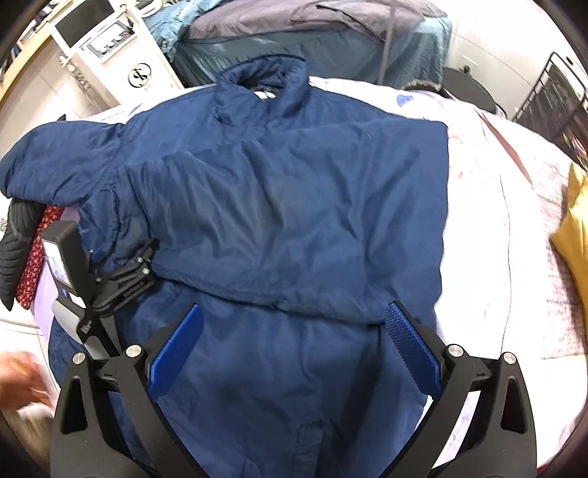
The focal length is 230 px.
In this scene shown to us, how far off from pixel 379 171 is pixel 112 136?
494 millimetres

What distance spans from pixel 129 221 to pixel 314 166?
0.244 metres

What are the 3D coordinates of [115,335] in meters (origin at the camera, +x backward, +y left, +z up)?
(-0.207, 0.227, -0.124)

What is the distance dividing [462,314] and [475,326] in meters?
0.025

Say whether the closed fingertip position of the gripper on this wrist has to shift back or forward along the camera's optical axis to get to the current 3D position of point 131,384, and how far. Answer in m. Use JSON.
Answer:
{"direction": "back", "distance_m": 0.082}

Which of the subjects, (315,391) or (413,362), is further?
(315,391)

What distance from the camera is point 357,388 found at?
0.167 m

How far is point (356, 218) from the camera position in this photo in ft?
0.664

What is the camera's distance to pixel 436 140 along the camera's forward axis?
194 millimetres

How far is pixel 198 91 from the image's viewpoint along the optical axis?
330mm

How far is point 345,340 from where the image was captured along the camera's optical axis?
7.34 inches

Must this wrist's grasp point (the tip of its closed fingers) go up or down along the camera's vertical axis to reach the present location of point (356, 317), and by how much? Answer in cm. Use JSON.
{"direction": "down", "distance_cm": 2.6}

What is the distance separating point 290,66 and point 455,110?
282mm

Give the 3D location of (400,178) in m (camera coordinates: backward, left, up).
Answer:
(-0.193, -0.102, 0.057)

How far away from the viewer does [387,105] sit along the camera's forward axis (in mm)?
290

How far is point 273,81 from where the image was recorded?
0.322 meters

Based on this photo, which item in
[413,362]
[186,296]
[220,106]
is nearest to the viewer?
[413,362]

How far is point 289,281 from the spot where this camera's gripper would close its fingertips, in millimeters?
64

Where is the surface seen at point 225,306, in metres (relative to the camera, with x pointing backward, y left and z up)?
(-0.212, 0.066, -0.066)

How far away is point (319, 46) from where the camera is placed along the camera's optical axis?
55.8 centimetres

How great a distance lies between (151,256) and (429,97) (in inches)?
18.96

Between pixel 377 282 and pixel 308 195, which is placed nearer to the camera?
pixel 377 282

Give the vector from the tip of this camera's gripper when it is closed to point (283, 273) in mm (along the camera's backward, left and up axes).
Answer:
(-70, 9, 6)

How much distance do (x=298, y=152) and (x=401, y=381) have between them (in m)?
0.247

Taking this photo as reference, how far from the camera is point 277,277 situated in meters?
0.198

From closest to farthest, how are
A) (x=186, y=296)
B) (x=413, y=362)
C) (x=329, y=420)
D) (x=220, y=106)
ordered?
(x=413, y=362) < (x=329, y=420) < (x=186, y=296) < (x=220, y=106)
